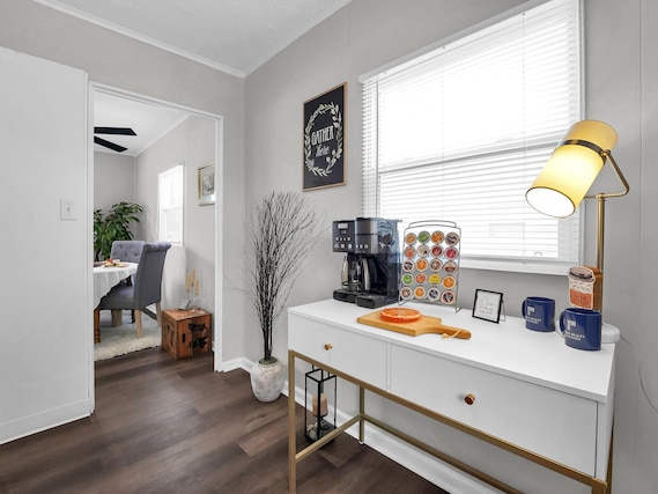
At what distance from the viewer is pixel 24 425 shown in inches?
79.2

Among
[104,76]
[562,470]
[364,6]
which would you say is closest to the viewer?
[562,470]

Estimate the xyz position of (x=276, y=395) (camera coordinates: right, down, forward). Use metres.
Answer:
(-0.37, 1.09, 2.39)

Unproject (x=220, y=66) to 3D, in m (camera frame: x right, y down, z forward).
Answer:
(-0.94, -1.57, 2.85)

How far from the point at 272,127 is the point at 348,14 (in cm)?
99

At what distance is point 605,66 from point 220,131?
8.72 ft

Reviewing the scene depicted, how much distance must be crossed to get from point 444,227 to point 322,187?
0.94 m

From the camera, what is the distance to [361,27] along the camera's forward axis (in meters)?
1.92

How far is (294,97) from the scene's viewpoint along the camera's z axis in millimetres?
2429

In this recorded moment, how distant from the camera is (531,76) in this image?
126 cm

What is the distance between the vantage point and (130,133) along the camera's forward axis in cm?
417

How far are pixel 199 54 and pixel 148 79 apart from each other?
0.47 metres

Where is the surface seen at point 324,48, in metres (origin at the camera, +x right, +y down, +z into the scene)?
(-0.02, -1.34, 2.18)

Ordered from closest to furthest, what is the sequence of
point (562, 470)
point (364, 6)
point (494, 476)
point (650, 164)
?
1. point (562, 470)
2. point (650, 164)
3. point (494, 476)
4. point (364, 6)

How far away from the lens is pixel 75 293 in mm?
2166

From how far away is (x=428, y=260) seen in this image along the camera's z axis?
1478 millimetres

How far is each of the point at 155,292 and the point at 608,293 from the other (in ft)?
13.7

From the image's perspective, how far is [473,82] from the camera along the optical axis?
1.44 meters

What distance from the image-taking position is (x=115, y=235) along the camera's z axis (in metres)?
5.67

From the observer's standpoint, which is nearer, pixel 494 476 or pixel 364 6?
pixel 494 476

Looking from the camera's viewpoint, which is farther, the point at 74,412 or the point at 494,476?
the point at 74,412

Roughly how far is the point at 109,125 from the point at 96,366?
3.43 metres

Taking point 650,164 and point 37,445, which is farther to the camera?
point 37,445
